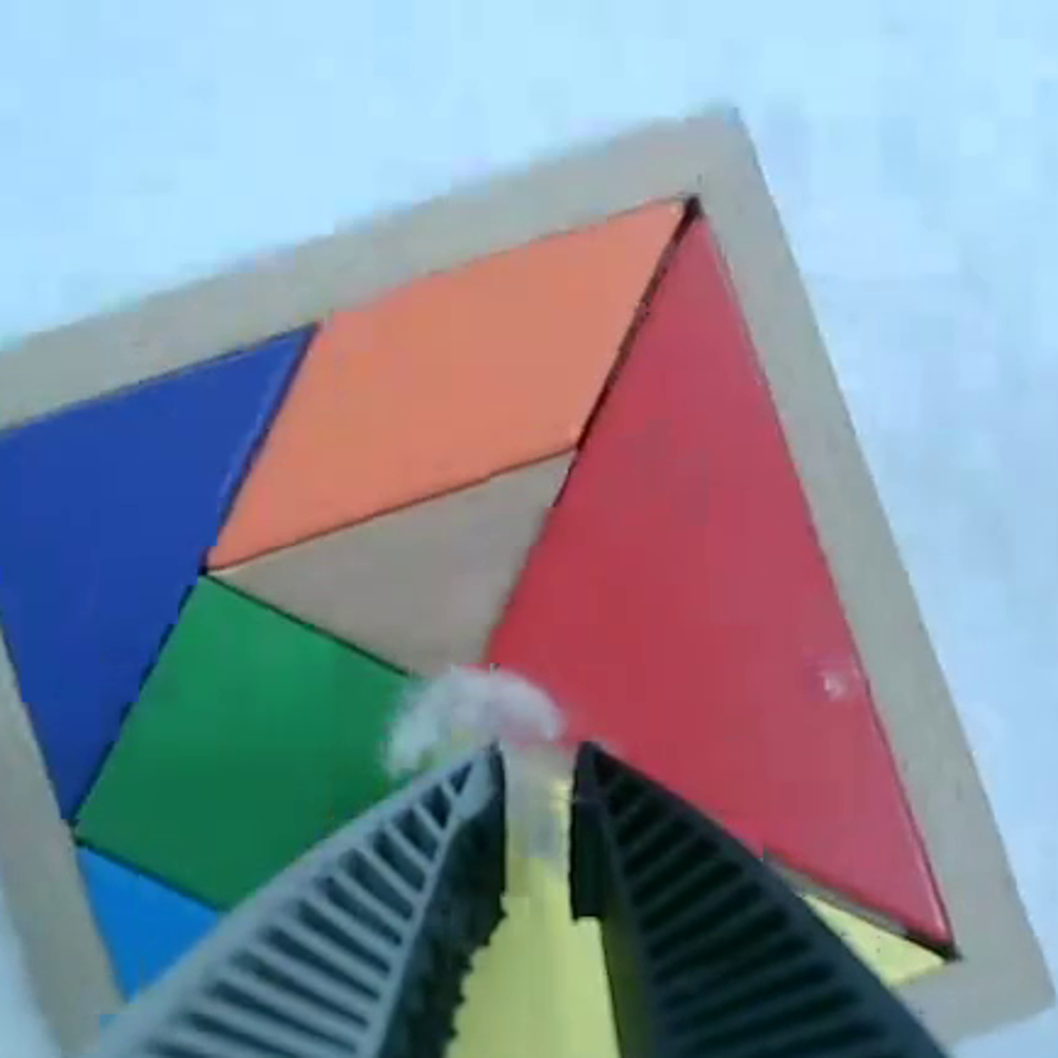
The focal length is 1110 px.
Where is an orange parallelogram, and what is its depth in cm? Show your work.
Position in the image: (444, 381)
Opposite edges: (412, 281), (481, 482)
Apparent span = √((481 - 412)² + (482 - 281)²) = 213 px
Actual span ≈ 2.4 cm
Distance from the camera = focal length · actual span / apparent span = 1110 · 2.4 / 213 = 12.5 cm
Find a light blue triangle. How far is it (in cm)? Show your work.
Position in the image: (145, 917)
Opposite edges: (101, 925), (190, 898)
Apparent span = √((190 - 101)² + (925 - 898)²) = 93 px
Actual span ≈ 1.1 cm
Distance from the camera = focal length · actual span / apparent span = 1110 · 1.1 / 93 = 13.1 cm
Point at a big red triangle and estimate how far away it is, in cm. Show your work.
Position in the image: (700, 613)
Opposite edges: (536, 680), (831, 578)
Apparent span = √((831 - 536)² + (680 - 578)²) = 312 px
Actual span ≈ 3.7 cm
Distance from the camera = focal length · actual span / apparent span = 1110 · 3.7 / 312 = 13.2 cm
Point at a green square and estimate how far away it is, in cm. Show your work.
Position in the image: (237, 744)
Opposite edges: (186, 893), (319, 633)
Apparent span = √((319 - 186)² + (893 - 633)²) = 292 px
Actual span ≈ 3.4 cm
Distance from the camera = focal length · actual span / apparent span = 1110 · 3.4 / 292 = 12.9 cm
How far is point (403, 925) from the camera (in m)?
0.102
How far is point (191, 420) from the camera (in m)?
0.127
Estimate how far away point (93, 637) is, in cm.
12.7
